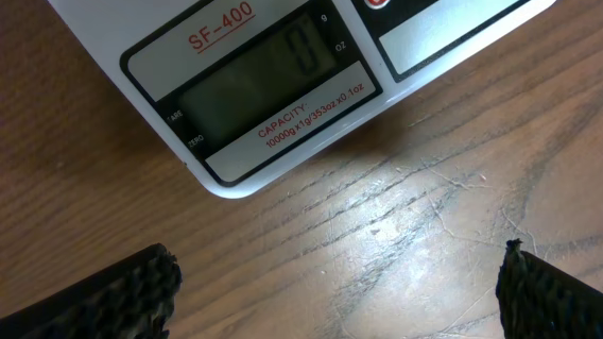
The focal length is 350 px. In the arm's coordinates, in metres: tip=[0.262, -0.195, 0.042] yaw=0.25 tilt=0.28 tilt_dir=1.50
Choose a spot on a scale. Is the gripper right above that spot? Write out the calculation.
Scale: pixel (258, 50)
Where the gripper would land: (328, 202)
Error right in the image: about -0.025 m
Error up in the image: about 0.061 m
Image right, in the arm's axes = (cos(yaw), sin(yaw)) = (cos(0.25), sin(0.25)) = (0.969, 0.247)
Image up, in the arm's axes = (-sin(yaw), cos(yaw)) = (-0.247, 0.969)
Move = error right * image right + error up * image up = -0.025 * (0.969, 0.247) + 0.061 * (-0.247, 0.969) = (-0.039, 0.053) m
Goal = tip + move = (0.262, -0.195) + (-0.039, 0.053) = (0.223, -0.142) m
Distance to move = sqrt((-0.039)^2 + 0.053^2) = 0.066 m
Lined up (within 0.02 m)? 0.066 >= 0.02, so no
